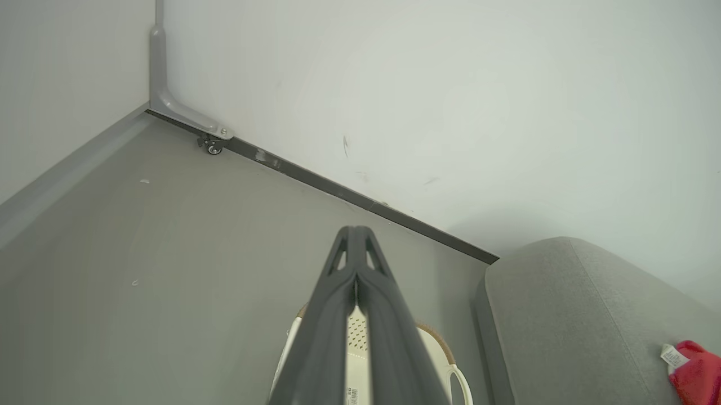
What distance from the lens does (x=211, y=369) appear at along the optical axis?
0.463 m

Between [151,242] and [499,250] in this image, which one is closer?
[151,242]

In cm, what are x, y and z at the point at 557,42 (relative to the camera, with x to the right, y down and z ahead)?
(41.0, -36.1, 54.3)

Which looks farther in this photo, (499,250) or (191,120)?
(499,250)

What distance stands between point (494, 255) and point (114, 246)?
1.097 meters

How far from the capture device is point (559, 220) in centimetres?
85.1

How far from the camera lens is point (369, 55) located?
0.619 m

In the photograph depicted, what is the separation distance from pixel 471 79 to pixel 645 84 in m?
0.380

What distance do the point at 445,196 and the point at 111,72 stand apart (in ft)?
2.877

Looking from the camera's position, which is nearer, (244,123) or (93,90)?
(93,90)

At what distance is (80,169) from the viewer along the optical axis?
55.9 cm

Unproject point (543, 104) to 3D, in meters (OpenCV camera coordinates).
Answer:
(0.434, -0.263, 0.631)

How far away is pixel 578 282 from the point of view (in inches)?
21.79

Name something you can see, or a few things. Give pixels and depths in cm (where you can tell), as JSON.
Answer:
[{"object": "seat", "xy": [562, 314], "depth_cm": 54.1}, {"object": "basket", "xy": [433, 354]}, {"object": "clothing", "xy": [695, 373]}]

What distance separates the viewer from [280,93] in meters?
0.701

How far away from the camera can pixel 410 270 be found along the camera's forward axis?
32.85 inches

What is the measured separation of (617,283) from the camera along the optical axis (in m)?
0.534

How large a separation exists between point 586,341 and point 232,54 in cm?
97.7
